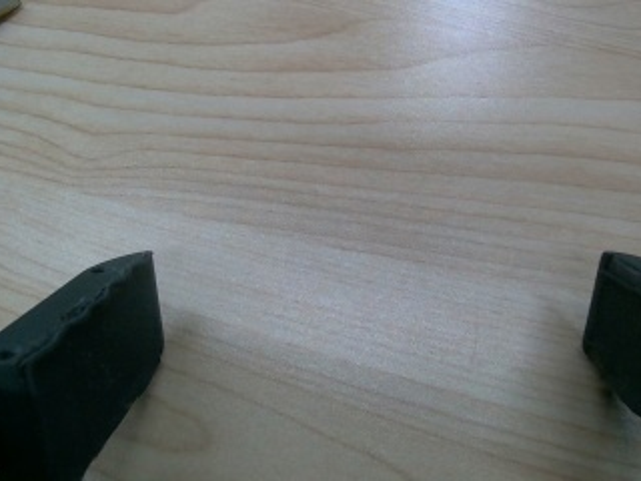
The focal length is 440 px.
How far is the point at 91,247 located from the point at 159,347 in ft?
0.114

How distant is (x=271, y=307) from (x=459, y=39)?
0.349 ft

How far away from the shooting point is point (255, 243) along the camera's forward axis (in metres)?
0.108

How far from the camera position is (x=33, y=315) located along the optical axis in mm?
63

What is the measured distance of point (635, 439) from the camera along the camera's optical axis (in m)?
0.085

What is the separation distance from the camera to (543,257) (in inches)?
4.09

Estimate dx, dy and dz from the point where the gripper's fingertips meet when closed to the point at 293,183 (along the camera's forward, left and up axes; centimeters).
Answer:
(0.4, 2.0, 2.2)

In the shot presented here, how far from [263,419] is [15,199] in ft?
0.286

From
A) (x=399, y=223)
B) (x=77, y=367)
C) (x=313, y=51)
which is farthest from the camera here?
(x=313, y=51)

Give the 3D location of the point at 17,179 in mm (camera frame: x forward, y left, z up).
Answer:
(119, 82, 16)

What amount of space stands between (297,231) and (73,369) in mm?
59

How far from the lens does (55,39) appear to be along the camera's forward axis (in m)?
0.144

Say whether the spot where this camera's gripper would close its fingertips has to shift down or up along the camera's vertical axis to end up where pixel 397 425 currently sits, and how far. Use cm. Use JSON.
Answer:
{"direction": "down", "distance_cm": 3.1}

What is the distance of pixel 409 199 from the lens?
0.112 meters

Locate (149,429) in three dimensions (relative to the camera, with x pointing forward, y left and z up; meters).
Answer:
(0.090, 0.035, -0.039)

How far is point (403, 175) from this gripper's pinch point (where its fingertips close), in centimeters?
2.6

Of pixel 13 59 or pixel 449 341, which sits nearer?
pixel 449 341

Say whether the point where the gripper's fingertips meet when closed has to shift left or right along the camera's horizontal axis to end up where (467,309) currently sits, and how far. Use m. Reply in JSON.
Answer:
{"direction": "right", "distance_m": 0.021}

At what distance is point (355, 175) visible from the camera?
116 mm

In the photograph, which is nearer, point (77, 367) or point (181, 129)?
point (77, 367)

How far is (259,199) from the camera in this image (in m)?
0.114

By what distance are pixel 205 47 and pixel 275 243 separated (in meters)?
0.076

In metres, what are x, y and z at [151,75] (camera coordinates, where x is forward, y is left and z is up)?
(0.135, 0.052, 0.051)

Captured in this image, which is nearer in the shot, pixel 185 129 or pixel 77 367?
pixel 77 367

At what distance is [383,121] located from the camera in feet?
0.409

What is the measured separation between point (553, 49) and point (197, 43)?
4.53 inches

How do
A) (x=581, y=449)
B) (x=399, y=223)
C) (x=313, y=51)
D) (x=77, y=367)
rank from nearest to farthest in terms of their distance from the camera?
(x=77, y=367), (x=581, y=449), (x=399, y=223), (x=313, y=51)
